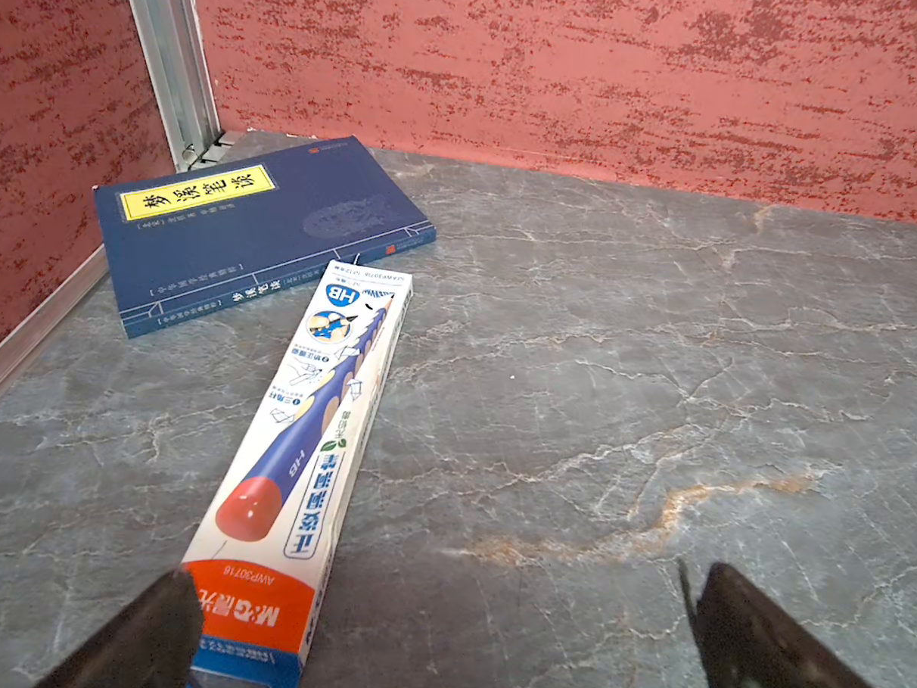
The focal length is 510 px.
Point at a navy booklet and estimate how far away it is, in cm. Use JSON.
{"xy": [217, 236], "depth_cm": 30.9}
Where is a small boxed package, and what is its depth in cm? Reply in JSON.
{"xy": [257, 561], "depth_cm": 17.5}
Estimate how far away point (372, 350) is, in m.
0.25
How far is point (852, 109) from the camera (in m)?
0.39
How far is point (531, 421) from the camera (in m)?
0.24
